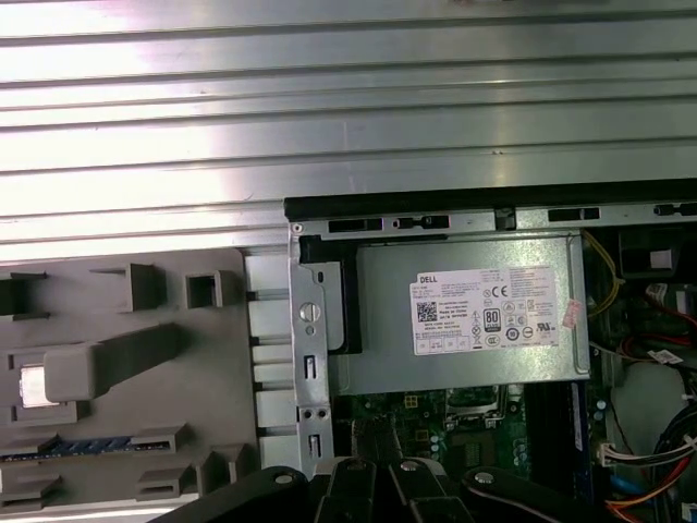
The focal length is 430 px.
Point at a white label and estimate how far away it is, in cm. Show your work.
Pixel: (480, 309)
Endpoints: (412, 315), (556, 305)
Span in the image = sqrt((556 - 412)**2 + (315 - 305)**2) = 144 px
True span ~ 7.7 cm
Depth = focal length * true span / span in the image = 430 * 7.7 / 144 = 23.0 cm
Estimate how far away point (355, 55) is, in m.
0.392
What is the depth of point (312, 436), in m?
0.208
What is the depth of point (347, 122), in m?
0.390
